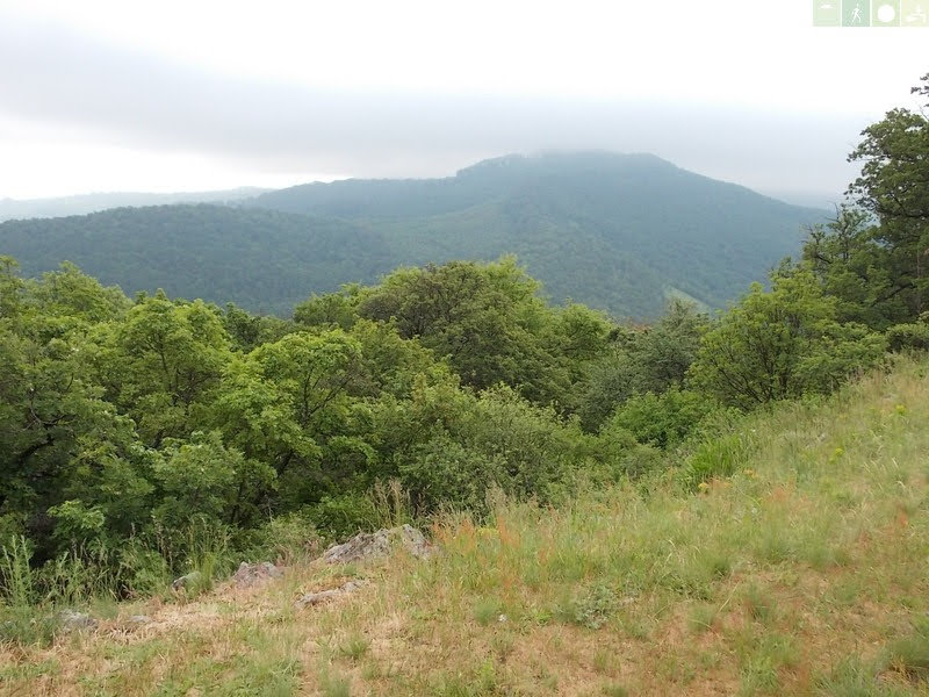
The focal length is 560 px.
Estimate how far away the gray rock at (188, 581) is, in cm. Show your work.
Edges: (172, 588), (200, 574)
Actual span ≈ 30.1 cm
Apparent span = √((200 − 172)² + (588 − 574)²) = 31 px
Distance from the camera = focal length × actual span ÷ apparent span = 560 × 30.1 ÷ 31 = 543.7 cm
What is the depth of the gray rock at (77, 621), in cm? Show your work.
Edges: (58, 621), (97, 621)
Actual span ≈ 29.5 cm
Apparent span = 97 − 58 = 39 px
Distance from the camera = focal length × actual span ÷ apparent span = 560 × 29.5 ÷ 39 = 423.6 cm
